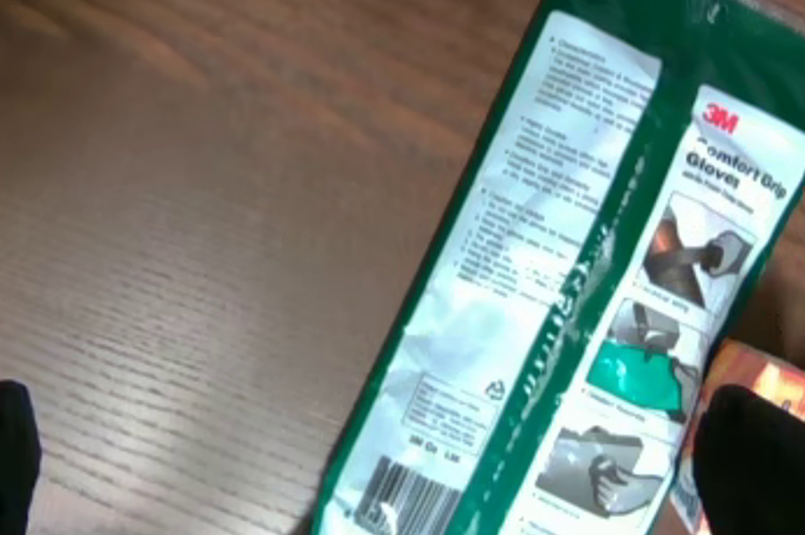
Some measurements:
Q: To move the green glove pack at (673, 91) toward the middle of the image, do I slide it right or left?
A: left
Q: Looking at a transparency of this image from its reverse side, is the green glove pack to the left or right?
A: left
